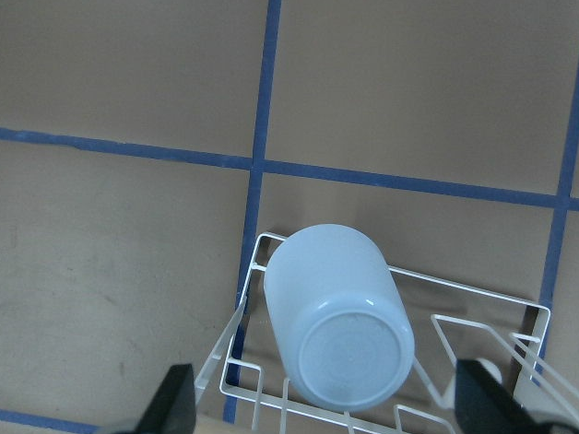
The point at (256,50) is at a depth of thirty-three centimetres.
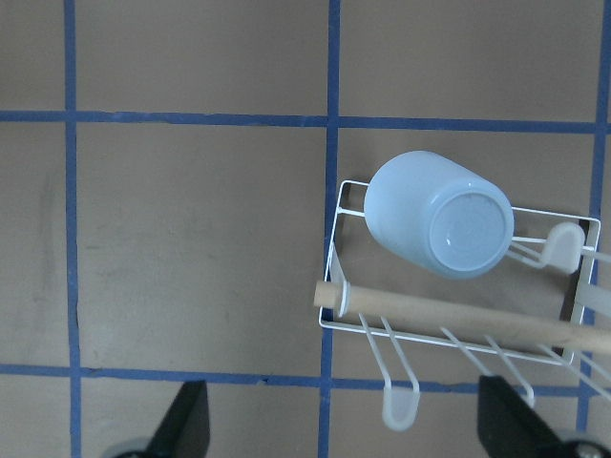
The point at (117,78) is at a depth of forty centimetres.
